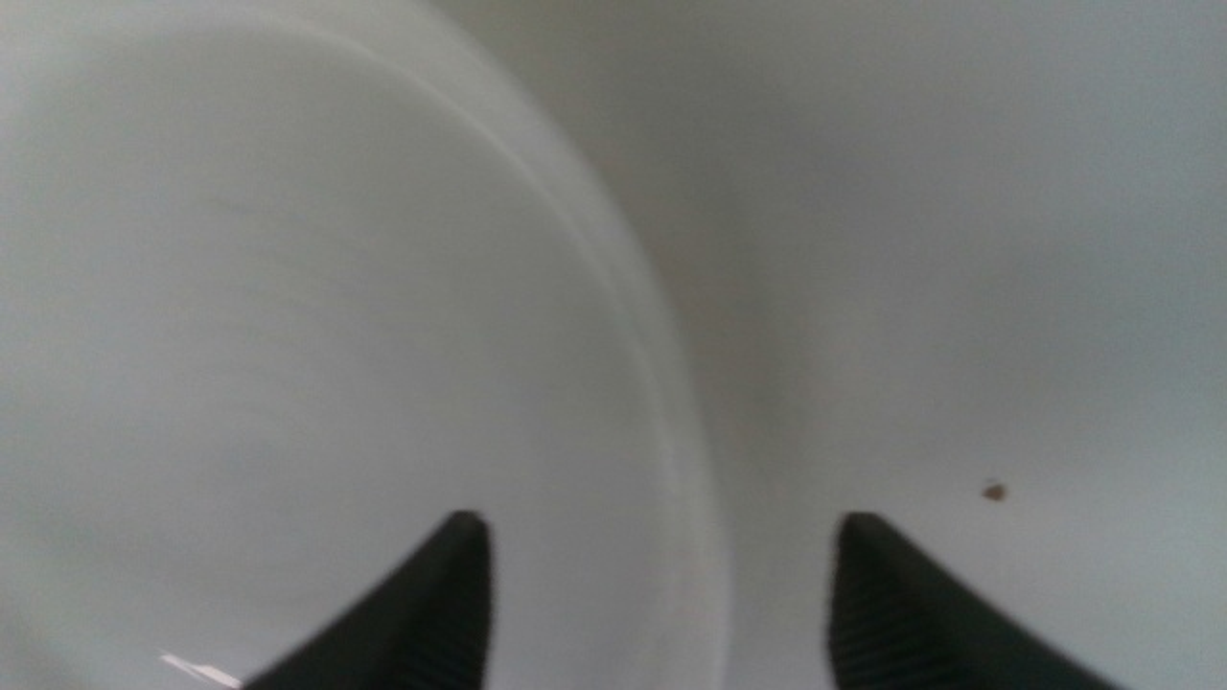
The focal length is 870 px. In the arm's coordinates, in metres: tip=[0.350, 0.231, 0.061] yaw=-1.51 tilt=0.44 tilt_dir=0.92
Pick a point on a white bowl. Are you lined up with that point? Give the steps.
White bowl: pixel (288, 345)
Going straight down, the gripper lands at: (736, 493)
Error right in the picture ~ -0.091 m
Error up in the picture ~ 0.026 m
Picture right, in the arm's axes = (cos(yaw), sin(yaw)) = (cos(-1.51), sin(-1.51)) = (0.061, -0.998)
Picture up, in the arm's axes = (-sin(yaw), cos(yaw)) = (0.998, 0.061)
Move = error right * picture right + error up * picture up = -0.091 * (0.061, -0.998) + 0.026 * (0.998, 0.061) = (0.020, 0.092) m
Target = tip + move = (0.350, 0.231) + (0.020, 0.092) = (0.370, 0.323) m
Distance to move = sqrt(0.020**2 + 0.092**2) = 0.094 m
Lined up (within 0.02 m)? 0.094 >= 0.02, so no
